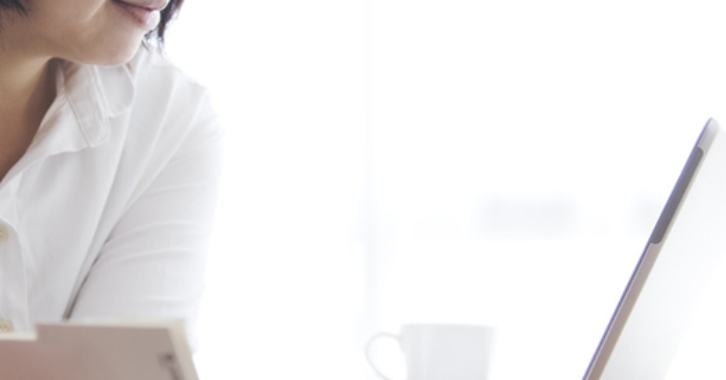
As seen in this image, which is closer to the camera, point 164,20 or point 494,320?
point 164,20

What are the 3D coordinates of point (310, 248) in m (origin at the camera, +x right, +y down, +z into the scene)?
(-0.10, 0.11, 2.22)

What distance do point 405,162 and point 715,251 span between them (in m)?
1.18

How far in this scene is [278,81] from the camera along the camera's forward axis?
225 centimetres

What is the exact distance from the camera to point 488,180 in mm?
2124

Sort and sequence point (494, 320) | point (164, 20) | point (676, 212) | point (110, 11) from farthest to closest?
point (494, 320) > point (164, 20) > point (110, 11) > point (676, 212)

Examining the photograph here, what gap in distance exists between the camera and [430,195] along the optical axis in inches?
85.1

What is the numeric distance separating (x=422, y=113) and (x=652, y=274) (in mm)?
1442

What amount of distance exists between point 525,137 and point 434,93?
7.2 inches

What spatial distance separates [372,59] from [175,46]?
40 centimetres

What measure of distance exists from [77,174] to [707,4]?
1.25 m

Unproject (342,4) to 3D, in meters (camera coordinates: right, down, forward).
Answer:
(-0.04, -0.35, 2.23)

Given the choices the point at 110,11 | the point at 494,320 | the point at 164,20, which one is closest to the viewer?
the point at 110,11

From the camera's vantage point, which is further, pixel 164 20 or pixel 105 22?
pixel 164 20

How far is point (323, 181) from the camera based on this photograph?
222cm

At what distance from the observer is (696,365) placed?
1.98 metres

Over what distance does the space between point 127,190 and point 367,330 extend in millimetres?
1064

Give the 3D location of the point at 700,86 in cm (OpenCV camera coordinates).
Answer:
(56, -17, 200)

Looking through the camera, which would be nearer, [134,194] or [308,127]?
[134,194]

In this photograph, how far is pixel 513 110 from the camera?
2.11m

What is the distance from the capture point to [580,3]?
6.84ft

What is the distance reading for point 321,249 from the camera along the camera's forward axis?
2217 mm

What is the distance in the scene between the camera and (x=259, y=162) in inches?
88.4
